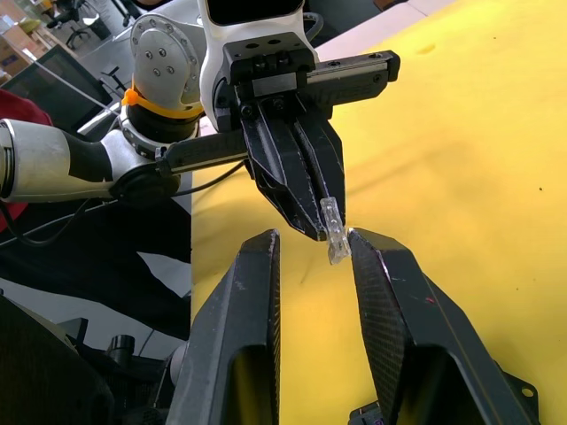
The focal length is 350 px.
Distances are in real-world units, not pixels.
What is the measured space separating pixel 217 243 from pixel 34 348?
0.584 feet

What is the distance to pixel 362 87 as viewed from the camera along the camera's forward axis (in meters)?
0.16

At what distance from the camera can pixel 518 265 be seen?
0.23m

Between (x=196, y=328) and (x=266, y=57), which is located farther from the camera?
(x=266, y=57)

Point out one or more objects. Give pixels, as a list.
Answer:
- clear fuse [334, 234]

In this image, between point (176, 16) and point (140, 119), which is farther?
point (140, 119)

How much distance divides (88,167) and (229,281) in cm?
28.1

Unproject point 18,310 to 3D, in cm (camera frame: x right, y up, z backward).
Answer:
(-19.4, -7.3, -24.8)

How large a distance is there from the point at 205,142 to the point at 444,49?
1.255 ft

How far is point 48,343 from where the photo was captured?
0.851 feet

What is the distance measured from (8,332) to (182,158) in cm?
19.1

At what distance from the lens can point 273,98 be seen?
145 millimetres

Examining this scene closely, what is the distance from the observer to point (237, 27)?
0.15m

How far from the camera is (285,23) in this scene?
0.15m

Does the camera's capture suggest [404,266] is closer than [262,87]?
Yes

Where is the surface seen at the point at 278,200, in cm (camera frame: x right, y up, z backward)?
(-0.2, 0.4, -13.1)

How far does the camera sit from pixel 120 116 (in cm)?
29.1

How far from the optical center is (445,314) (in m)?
0.06
